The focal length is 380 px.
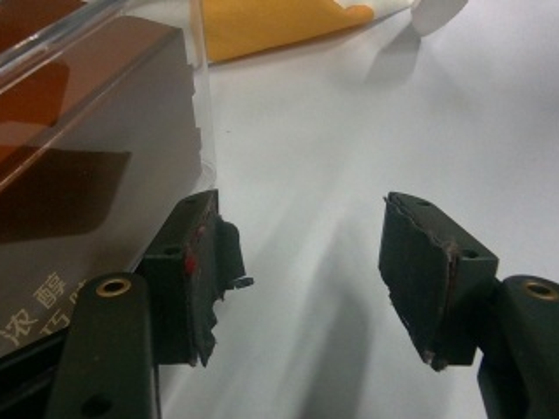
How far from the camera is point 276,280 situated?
0.393 ft

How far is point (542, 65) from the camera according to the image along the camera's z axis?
0.205 metres

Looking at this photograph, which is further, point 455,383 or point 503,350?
point 455,383

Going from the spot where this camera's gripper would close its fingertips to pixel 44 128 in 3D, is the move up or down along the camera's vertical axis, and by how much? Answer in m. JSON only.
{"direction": "up", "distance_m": 0.017}

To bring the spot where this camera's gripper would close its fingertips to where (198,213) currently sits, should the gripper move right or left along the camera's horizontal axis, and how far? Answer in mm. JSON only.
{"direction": "left", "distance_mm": 24}

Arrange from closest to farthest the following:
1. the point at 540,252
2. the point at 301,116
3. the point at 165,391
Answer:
the point at 165,391 → the point at 540,252 → the point at 301,116

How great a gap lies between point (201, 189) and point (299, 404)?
0.072 meters

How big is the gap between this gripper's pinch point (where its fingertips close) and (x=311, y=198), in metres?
0.029

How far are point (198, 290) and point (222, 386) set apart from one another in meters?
0.042

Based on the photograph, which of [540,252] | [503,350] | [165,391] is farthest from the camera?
[540,252]

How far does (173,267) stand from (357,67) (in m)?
0.160

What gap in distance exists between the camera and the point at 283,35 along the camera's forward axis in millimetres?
182

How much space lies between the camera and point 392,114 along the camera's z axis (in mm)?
172

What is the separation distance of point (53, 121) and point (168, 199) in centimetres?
3.8

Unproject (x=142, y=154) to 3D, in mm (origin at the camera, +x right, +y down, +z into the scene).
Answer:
(-31, -13, 85)

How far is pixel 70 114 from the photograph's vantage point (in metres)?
0.071

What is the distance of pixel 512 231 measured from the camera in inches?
5.44

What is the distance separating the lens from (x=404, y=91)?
0.600 feet

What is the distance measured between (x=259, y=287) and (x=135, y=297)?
0.060 m

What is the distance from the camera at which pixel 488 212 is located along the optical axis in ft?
0.468

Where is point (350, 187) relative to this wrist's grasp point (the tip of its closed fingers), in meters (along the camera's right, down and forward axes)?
(0.020, -0.010, 0.033)

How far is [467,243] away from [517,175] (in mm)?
105

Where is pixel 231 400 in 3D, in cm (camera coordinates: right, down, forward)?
(-1.3, 5.0, 9.8)

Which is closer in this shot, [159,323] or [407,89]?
[159,323]

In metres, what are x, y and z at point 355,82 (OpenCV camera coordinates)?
(0.036, -0.061, 0.184)

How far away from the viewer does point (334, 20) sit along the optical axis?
7.32 inches
